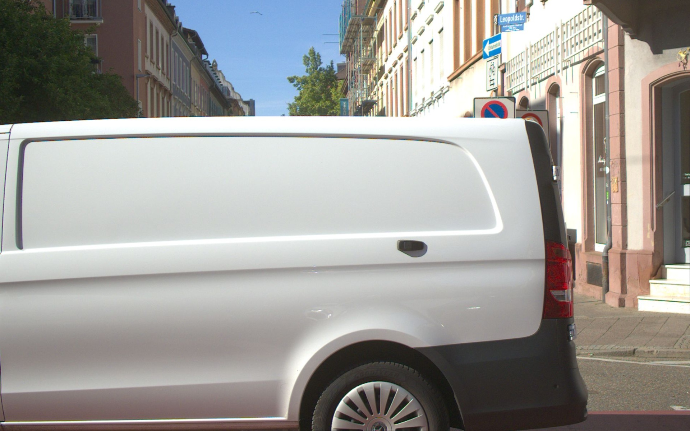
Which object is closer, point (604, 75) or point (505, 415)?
point (505, 415)

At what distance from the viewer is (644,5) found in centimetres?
1616

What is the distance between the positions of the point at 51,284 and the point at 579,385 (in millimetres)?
2609

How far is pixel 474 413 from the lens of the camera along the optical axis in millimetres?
5814

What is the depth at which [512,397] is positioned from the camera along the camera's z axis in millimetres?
6063

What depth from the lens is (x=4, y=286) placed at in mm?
6140

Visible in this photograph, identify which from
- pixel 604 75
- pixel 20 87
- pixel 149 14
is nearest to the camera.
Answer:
pixel 604 75

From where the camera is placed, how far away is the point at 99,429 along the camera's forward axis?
20.1 feet

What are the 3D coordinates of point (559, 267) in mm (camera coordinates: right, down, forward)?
(1028, 264, 5838)

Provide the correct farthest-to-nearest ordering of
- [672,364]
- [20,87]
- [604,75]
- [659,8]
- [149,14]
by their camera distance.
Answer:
[149,14], [20,87], [604,75], [659,8], [672,364]

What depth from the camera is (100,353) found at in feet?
19.8

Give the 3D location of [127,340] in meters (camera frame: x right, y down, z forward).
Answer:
(-1.05, 0.63, 6.02)

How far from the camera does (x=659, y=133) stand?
636 inches

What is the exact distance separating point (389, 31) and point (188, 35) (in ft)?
52.5

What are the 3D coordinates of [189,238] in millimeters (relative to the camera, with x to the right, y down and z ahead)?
(-754, 133, 6070)

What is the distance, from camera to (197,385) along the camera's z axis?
238 inches

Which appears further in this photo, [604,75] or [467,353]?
[604,75]

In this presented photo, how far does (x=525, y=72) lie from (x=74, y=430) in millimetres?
19010

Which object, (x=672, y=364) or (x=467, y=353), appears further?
(x=672, y=364)

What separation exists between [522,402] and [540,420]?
0.47 feet

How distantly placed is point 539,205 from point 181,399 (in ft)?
6.51

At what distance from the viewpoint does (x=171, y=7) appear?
6380 centimetres

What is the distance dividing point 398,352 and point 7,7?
87.6 ft
